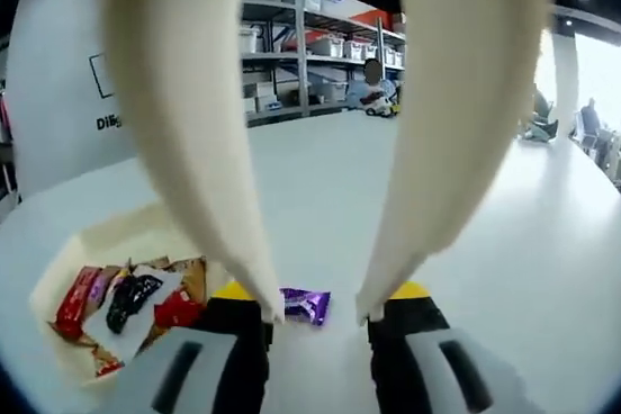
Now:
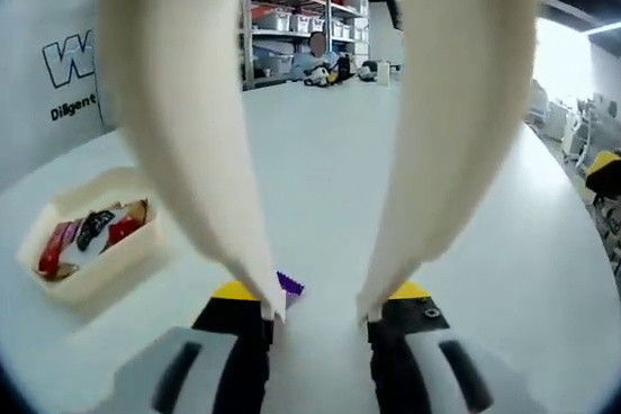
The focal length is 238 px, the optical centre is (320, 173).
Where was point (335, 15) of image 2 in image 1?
[387, 41]
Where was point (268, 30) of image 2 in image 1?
[321, 56]
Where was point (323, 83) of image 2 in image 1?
[386, 113]
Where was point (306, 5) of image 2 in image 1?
[358, 31]
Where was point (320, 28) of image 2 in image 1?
[373, 55]
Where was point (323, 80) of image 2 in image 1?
[387, 110]
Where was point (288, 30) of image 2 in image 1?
[341, 57]
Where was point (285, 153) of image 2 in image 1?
[372, 200]
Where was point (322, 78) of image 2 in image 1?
[385, 108]
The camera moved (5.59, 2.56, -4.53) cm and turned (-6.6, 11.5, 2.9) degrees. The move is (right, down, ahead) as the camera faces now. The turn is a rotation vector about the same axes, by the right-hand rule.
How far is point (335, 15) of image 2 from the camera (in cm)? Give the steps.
Match in image 1: (387, 41)
Lens distortion: too large to triangulate
Estimated depth ≈ 344.8 cm
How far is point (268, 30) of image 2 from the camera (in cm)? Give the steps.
Match in image 1: (321, 56)
Lens distortion: too large to triangulate
Estimated depth ≈ 222.9 cm
